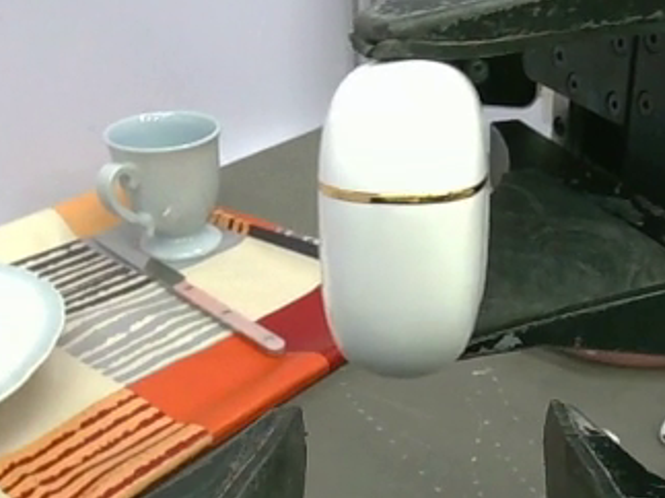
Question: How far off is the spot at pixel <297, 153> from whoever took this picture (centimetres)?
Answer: 85.3 centimetres

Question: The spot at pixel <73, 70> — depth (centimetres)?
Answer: 71.4 centimetres

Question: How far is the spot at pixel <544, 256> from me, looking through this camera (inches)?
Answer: 6.3 inches

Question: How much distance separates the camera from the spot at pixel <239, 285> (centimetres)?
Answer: 60.3 centimetres

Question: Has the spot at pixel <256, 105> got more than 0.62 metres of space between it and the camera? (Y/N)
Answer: Y

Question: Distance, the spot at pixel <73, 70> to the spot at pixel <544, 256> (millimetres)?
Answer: 630 millimetres

